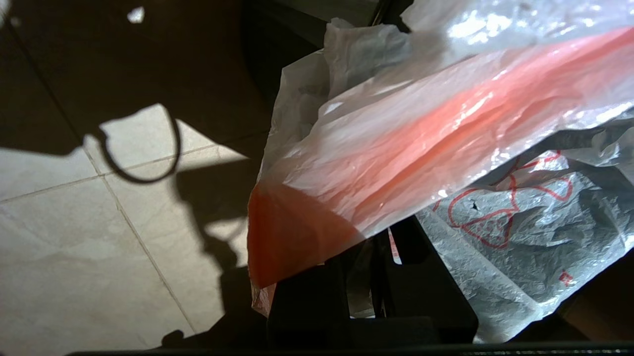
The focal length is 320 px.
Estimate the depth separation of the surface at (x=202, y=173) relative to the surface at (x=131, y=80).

roughly 71 mm

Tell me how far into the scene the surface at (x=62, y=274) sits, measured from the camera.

roughly 369 mm

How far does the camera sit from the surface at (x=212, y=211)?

roughly 396 mm

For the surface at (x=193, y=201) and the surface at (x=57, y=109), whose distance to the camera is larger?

the surface at (x=193, y=201)

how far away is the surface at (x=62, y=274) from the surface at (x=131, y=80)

roughly 246 mm

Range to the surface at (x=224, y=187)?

roughly 384 mm

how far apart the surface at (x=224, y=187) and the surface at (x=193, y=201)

roughly 39 mm

